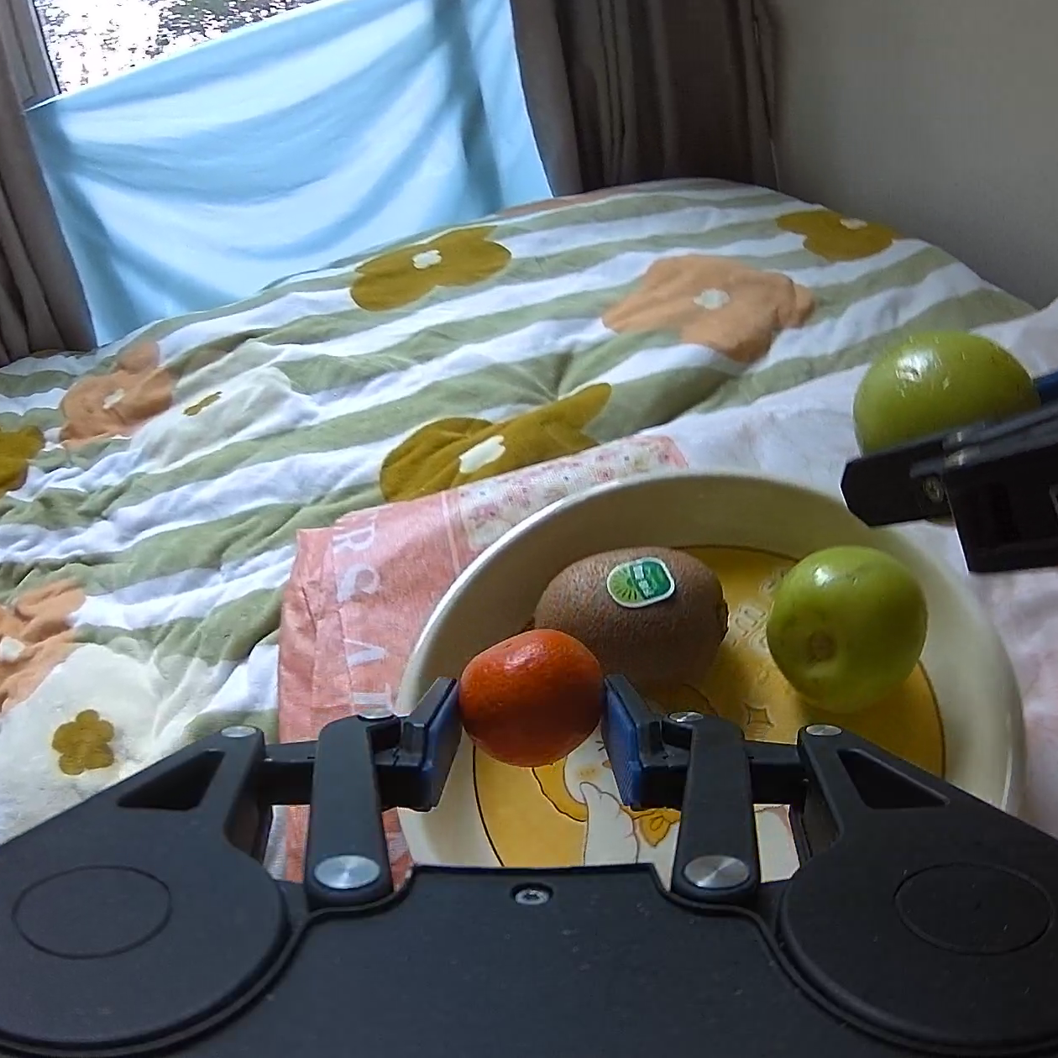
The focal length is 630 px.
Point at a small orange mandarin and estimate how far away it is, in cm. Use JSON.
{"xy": [531, 695], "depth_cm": 12.9}
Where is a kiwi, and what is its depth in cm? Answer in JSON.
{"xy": [630, 618], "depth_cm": 19.0}
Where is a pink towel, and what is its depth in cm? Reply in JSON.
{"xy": [361, 589], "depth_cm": 25.6}
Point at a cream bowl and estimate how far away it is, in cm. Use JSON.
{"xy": [957, 631], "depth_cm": 17.6}
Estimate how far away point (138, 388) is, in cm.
85.6
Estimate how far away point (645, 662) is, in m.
0.19
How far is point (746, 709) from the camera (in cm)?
19.7
